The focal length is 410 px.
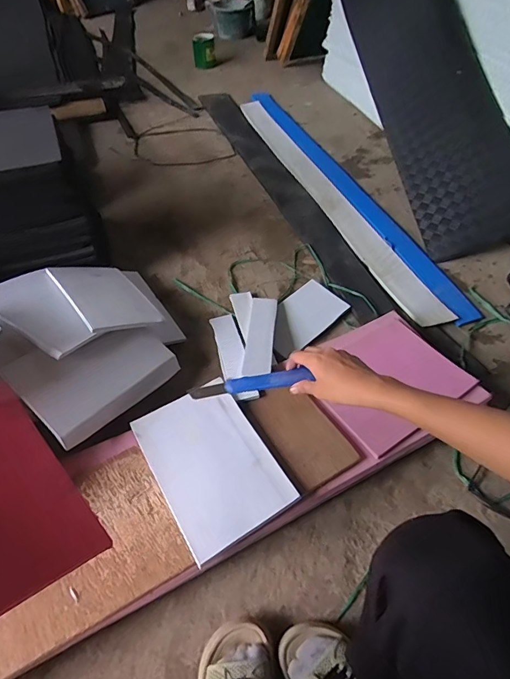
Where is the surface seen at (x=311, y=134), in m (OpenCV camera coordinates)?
(0.221, -0.810, 1.618)

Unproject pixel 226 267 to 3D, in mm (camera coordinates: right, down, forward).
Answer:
(-77, -194, 1098)

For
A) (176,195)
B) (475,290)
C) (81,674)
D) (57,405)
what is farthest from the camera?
(176,195)

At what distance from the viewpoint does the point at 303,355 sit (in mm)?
508

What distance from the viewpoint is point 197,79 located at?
2.115 m

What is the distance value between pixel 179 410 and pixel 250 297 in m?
0.371

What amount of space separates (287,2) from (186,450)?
6.800 feet

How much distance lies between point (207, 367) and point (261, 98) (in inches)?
57.04

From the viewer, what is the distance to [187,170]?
1.490 meters

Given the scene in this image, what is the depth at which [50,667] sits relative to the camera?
0.576 meters

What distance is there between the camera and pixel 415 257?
1.111m

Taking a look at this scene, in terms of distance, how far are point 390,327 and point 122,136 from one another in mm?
1282

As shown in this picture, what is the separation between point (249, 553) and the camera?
0.672m

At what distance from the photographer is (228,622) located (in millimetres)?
590

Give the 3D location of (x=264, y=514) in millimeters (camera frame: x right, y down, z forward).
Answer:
(14, 270, 635)

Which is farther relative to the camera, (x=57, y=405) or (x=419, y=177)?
(x=419, y=177)

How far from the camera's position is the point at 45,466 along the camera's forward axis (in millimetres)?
489

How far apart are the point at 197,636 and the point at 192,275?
2.553 ft

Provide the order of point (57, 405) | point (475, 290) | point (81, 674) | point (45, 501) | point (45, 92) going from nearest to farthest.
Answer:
point (45, 501), point (81, 674), point (57, 405), point (475, 290), point (45, 92)

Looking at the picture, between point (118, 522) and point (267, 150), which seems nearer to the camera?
point (118, 522)

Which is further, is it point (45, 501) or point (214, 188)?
point (214, 188)

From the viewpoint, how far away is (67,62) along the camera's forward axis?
199.5 centimetres

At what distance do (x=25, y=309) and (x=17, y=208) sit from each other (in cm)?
21.5
